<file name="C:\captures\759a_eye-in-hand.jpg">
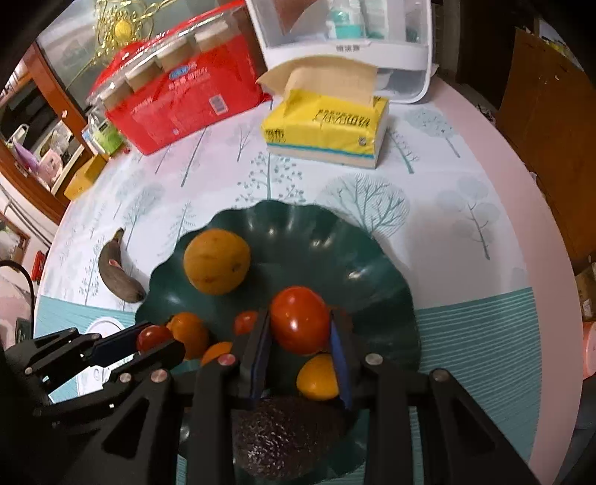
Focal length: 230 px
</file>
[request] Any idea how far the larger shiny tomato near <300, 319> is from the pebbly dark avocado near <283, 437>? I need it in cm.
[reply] 7 cm
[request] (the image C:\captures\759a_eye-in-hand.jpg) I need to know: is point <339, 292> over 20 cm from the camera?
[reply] no
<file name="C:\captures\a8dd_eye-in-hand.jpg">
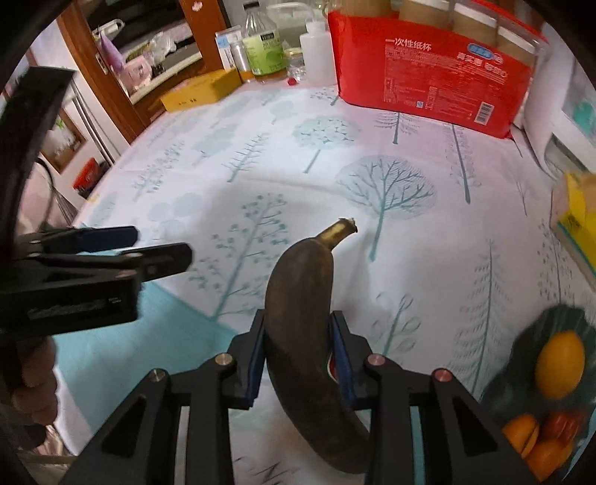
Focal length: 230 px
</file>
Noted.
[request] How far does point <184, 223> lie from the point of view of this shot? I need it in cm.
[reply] 21 cm
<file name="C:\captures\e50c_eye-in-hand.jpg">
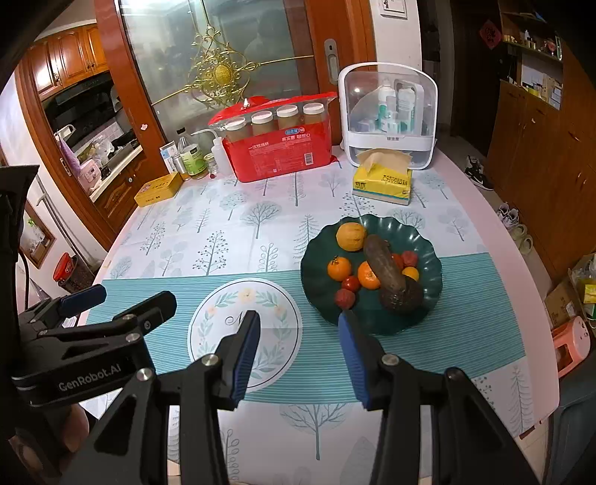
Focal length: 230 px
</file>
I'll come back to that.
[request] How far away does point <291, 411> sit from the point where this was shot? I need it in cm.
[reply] 25 cm
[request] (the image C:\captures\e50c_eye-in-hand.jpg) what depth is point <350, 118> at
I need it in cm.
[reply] 48 cm
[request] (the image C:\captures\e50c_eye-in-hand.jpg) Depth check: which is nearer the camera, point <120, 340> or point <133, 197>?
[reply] point <120, 340>
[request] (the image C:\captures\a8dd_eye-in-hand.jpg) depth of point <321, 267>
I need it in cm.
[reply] 11 cm
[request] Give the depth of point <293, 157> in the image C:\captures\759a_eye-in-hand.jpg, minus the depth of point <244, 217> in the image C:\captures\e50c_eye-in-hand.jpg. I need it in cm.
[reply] -27 cm
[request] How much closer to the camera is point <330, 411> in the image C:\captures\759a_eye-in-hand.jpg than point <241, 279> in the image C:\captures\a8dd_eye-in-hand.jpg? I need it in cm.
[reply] 7 cm
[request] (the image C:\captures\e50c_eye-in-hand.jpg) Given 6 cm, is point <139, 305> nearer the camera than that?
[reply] no
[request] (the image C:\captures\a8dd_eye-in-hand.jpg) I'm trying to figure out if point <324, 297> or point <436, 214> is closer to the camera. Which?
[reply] point <324, 297>
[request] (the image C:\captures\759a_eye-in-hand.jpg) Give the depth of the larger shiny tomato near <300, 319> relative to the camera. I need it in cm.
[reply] 10 cm
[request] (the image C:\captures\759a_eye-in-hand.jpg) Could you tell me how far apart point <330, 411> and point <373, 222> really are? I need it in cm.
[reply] 16 cm
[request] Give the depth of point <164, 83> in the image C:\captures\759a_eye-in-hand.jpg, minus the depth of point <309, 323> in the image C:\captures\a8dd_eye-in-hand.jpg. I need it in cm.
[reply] 13 cm
